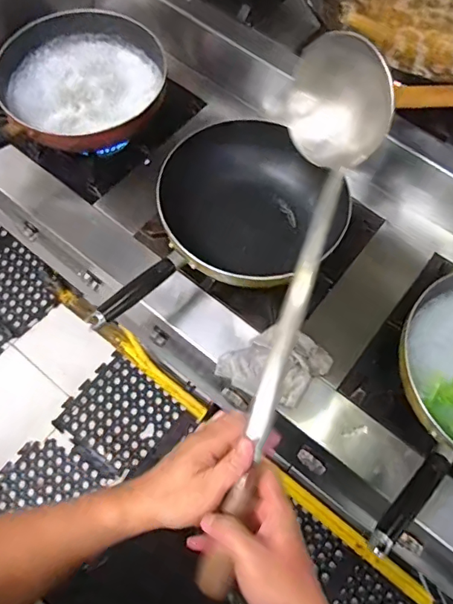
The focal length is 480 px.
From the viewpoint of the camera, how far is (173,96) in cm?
87.6

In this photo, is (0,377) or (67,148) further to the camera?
(0,377)

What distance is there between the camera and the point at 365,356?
740mm

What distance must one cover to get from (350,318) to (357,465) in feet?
0.720

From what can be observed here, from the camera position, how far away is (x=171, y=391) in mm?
1482

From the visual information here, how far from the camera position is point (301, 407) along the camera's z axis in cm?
69.6

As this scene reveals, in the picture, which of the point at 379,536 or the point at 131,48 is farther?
the point at 131,48

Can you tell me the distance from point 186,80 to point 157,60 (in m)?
0.128

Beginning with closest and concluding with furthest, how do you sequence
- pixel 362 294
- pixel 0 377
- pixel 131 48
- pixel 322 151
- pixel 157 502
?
pixel 157 502, pixel 322 151, pixel 362 294, pixel 131 48, pixel 0 377

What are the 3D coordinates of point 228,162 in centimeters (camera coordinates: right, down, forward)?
(0.2, -22.2, 77.2)

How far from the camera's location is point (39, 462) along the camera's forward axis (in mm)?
1399

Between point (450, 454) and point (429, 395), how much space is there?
0.092 meters

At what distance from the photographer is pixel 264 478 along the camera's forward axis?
43.1cm

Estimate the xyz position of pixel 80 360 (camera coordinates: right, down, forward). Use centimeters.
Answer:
(-48.9, 19.5, 161.1)

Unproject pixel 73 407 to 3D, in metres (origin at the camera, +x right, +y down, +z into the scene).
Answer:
(-0.465, 0.322, 1.473)

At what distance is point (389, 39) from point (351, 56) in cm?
39.3

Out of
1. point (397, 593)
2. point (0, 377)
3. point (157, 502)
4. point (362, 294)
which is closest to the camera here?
point (157, 502)

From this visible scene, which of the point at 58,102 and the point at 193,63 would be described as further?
the point at 193,63

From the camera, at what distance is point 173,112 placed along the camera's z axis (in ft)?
2.924

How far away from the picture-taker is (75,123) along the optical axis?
0.811 m

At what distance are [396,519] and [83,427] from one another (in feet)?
3.618

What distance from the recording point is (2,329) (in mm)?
1574

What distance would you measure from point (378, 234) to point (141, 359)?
0.890 metres
